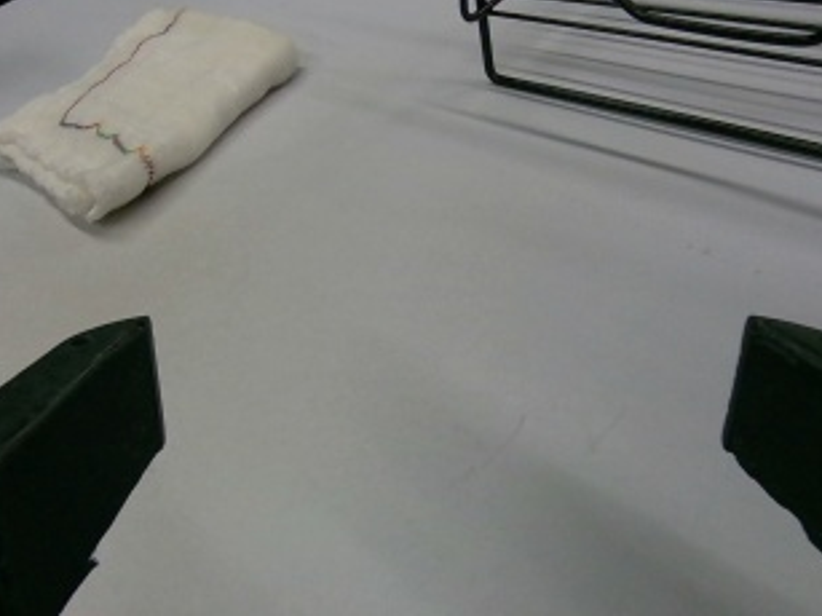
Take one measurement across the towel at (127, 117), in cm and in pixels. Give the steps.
Real size ≈ 13.9 cm
Edges: (39, 183), (255, 24)
Size in pixels = √((255 − 39)² + (183 − 24)²) = 268 px
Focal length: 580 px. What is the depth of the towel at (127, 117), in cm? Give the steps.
Distance = focal length × real size ÷ size in pixels = 580 × 13.9 ÷ 268 = 30.1 cm
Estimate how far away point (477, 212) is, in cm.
21.1
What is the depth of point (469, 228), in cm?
20.7
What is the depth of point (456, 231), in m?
0.21
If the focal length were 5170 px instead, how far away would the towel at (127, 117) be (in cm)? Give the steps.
Distance = focal length × real size ÷ size in pixels = 5170 × 13.9 ÷ 268 = 268.1 cm
